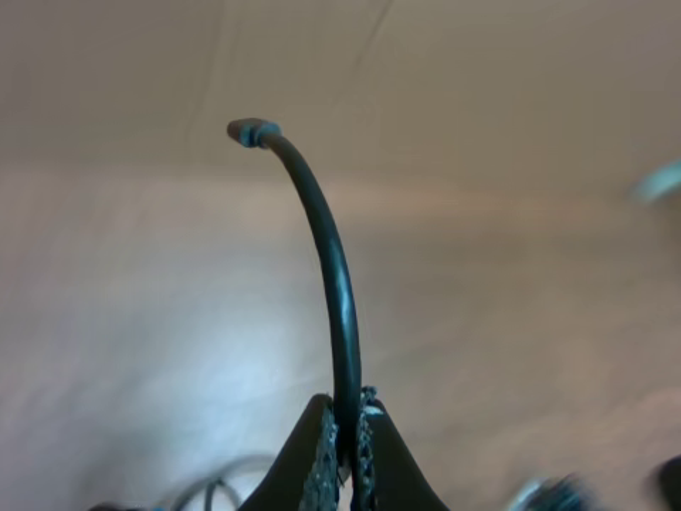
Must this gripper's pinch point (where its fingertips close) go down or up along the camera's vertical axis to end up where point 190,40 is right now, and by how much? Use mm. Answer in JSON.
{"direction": "up", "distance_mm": 222}

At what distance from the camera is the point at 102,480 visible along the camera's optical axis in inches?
16.77

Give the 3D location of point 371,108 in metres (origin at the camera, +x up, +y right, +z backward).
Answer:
(0.170, 0.036, -0.533)

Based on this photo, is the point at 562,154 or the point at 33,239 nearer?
the point at 33,239

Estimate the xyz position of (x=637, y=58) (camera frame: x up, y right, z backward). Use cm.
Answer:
(23.0, 34.8, -52.4)

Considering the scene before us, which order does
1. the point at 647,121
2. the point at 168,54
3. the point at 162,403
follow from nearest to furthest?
the point at 168,54 < the point at 162,403 < the point at 647,121

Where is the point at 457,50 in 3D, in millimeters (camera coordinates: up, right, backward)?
(210, 120, -468)

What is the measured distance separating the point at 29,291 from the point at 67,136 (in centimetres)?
16.5

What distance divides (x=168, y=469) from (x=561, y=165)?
2.315ft

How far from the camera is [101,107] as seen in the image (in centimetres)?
46.0

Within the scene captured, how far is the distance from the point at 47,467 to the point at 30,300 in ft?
0.522

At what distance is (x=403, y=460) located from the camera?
67 millimetres

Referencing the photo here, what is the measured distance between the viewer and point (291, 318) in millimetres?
549

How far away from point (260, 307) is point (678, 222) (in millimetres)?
830

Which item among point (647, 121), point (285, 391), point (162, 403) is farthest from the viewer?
point (647, 121)

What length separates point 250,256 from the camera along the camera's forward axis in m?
0.561

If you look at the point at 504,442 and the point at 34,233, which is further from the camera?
the point at 504,442

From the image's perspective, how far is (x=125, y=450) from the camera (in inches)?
17.35

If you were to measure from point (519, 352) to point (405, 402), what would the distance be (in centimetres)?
20.2

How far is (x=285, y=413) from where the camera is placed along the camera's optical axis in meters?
0.505

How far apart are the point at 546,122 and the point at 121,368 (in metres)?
0.603

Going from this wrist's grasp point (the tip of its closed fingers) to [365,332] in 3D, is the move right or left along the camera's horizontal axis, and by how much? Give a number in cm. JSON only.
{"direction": "right", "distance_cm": 3.0}

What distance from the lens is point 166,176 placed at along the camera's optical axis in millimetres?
563

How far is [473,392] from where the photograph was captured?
59.6cm

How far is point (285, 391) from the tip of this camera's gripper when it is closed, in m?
0.439

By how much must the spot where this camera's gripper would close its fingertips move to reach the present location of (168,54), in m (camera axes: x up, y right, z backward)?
(0.213, -0.156, -0.319)
